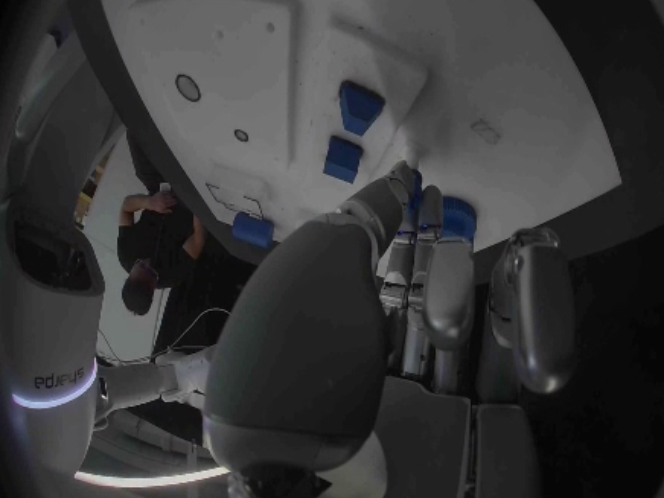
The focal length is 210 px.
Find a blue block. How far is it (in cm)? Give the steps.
Position in the image: (358, 107)
Endpoints: (346, 128), (365, 88)
Apparent span = √((365 - 346)² + (128 - 88)²) = 44 px
Physical span ≈ 2.1 cm
Distance from the camera = focal length × physical span / apparent span = 210 × 2.1 / 44 = 10.0 cm
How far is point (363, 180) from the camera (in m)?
0.163
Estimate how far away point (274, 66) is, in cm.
8.9
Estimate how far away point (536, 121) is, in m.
0.085
